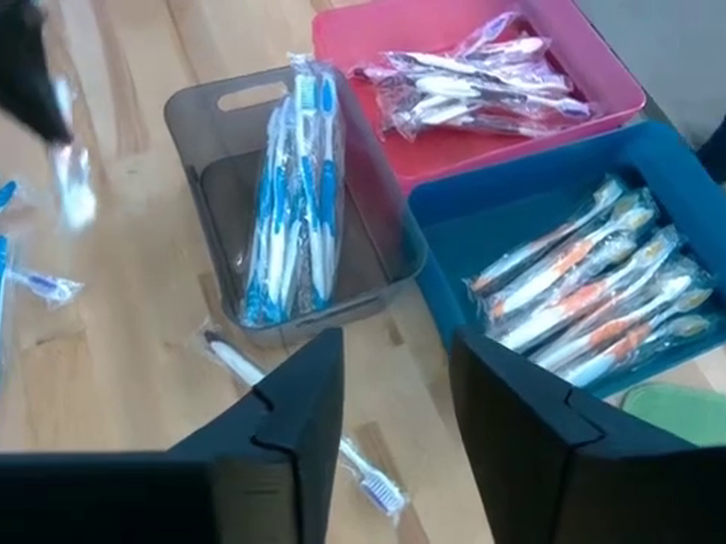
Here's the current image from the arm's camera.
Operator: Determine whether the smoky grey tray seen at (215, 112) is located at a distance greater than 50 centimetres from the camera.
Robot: nope
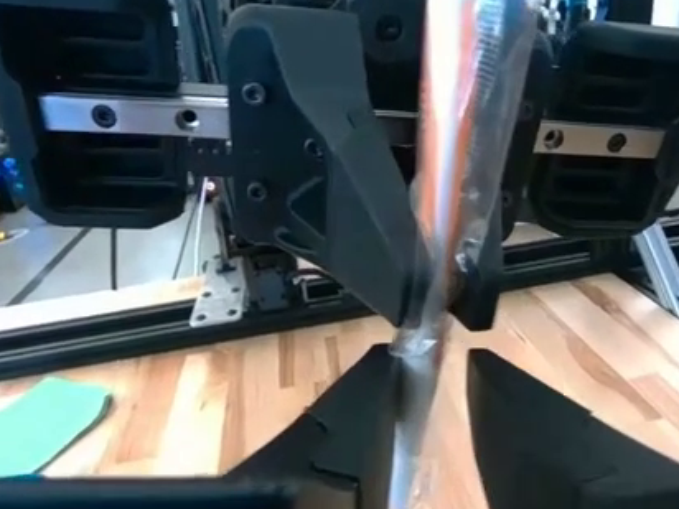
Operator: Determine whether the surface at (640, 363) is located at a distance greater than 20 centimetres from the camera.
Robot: yep
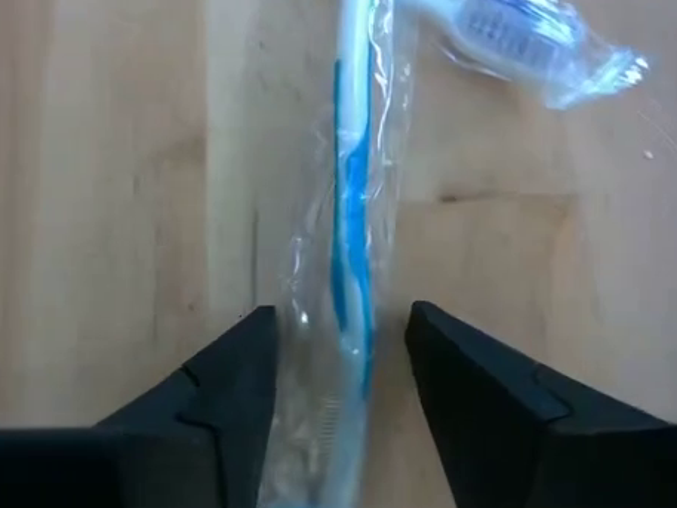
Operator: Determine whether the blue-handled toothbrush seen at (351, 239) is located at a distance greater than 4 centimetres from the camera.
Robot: yep
